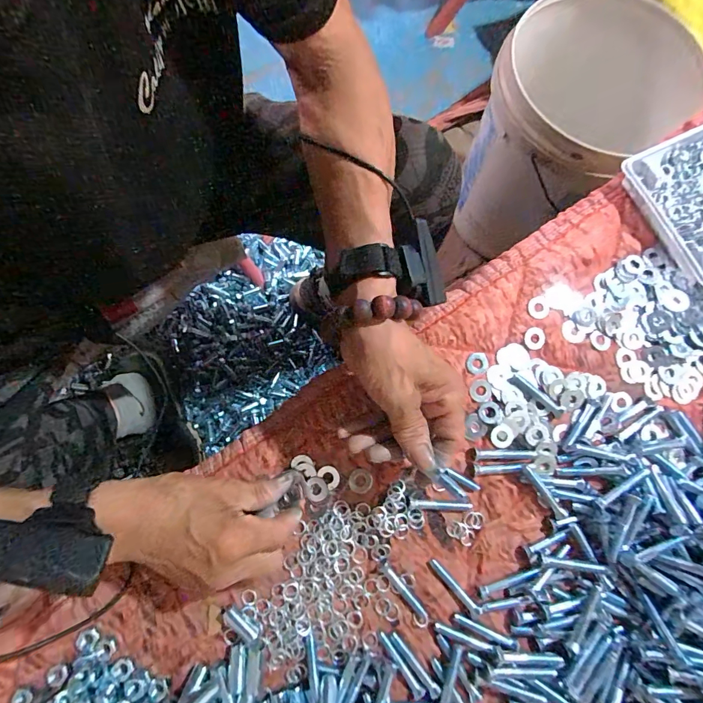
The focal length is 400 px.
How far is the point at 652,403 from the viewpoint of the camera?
0.377 meters

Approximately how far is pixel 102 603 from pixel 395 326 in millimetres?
345

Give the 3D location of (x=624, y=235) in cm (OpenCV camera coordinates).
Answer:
(28.1, -11.9, 41.4)

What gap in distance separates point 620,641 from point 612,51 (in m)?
0.895

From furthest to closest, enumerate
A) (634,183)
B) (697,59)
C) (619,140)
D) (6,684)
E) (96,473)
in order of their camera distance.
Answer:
(619,140), (697,59), (96,473), (634,183), (6,684)

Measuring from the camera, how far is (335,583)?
0.351 meters

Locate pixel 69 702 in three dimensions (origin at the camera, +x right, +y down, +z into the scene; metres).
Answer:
(-0.226, 0.282, 0.323)

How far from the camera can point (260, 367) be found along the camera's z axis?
771mm

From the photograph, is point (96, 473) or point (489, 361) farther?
point (96, 473)

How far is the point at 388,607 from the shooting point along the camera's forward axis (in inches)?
13.64

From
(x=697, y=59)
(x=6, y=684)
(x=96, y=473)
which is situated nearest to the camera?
(x=6, y=684)

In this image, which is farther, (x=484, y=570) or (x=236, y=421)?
(x=236, y=421)

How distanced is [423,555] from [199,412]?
52.2 centimetres

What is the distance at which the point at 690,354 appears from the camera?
0.387 metres

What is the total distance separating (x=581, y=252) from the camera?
0.410 metres

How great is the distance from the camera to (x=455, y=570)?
353mm

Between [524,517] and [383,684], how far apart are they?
7.14 inches

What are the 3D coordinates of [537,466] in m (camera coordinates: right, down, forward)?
(0.172, 0.107, 0.369)

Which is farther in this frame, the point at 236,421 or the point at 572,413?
the point at 236,421

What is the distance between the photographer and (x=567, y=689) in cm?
32.1

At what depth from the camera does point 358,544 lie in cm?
35.8

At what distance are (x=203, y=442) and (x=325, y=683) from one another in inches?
19.38

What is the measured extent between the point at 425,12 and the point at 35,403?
1225 mm
